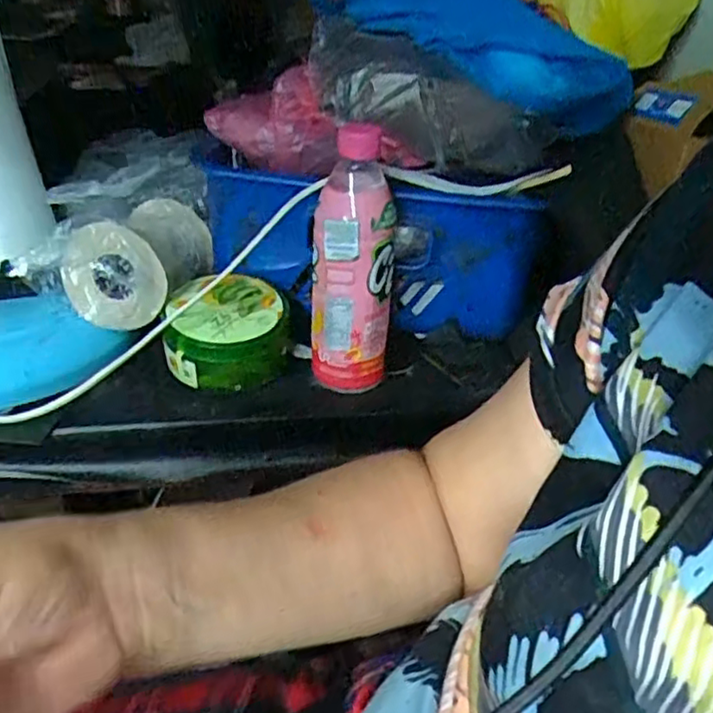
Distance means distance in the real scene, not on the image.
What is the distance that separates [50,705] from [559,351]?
0.22 m

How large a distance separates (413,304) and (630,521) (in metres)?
0.40

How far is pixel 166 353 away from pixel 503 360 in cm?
28.9

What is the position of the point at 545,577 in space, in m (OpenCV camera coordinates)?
(0.063, 0.074, 0.225)

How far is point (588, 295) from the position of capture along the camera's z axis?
0.887 feet

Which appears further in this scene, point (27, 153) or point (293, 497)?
point (27, 153)

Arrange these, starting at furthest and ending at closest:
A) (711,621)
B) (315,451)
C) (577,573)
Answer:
(315,451) → (577,573) → (711,621)

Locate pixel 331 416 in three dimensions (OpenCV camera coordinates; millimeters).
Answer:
(-21, 50, 561)

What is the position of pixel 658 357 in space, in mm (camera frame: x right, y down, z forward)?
(100, 0, 223)

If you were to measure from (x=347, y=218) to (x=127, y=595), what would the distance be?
32.2 cm

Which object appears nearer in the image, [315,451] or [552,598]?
[552,598]

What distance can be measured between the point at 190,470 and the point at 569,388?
341 millimetres

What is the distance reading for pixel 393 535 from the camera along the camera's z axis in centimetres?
32.3

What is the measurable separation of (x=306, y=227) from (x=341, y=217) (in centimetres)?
7.6

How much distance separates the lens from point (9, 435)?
0.50 m

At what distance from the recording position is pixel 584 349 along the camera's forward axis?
25.5 centimetres

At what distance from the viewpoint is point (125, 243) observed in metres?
0.52

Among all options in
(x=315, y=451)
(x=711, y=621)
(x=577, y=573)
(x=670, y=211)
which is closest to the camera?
(x=711, y=621)

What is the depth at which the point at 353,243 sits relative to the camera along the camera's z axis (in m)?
0.48

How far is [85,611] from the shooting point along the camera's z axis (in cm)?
21.6

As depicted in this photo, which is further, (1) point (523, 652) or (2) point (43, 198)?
(2) point (43, 198)

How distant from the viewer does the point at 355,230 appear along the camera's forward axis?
18.91 inches

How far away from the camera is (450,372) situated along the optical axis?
0.59 metres
